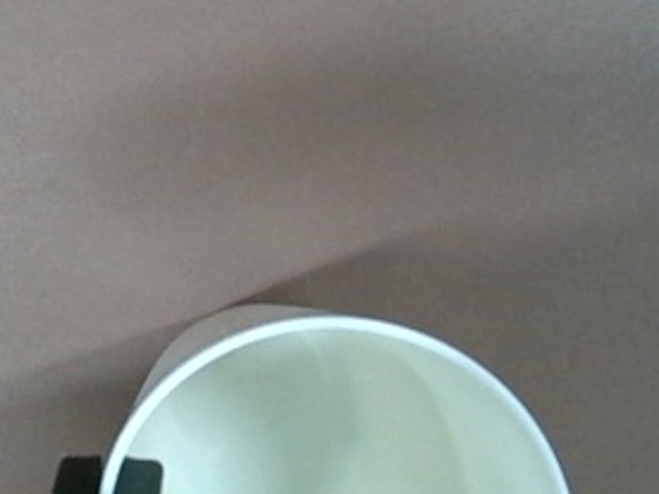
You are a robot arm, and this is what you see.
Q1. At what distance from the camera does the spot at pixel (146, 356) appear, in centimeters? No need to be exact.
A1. 22 cm

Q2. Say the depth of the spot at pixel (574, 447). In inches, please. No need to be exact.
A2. 9 in

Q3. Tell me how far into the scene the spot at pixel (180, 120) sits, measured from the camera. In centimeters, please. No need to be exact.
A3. 22 cm

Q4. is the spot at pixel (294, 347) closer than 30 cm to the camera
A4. yes

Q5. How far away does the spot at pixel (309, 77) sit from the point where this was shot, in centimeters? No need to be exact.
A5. 22 cm

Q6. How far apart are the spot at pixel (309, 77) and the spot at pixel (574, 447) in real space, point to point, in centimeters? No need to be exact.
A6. 11 cm

